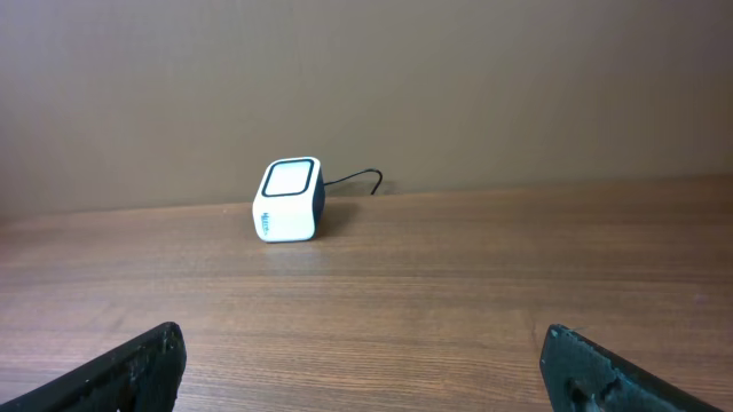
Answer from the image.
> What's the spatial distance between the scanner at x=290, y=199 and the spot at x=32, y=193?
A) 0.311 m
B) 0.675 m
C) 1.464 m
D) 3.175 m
B
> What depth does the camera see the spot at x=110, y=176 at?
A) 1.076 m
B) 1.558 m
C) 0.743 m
C
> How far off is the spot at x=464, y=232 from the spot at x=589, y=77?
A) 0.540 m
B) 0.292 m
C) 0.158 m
B
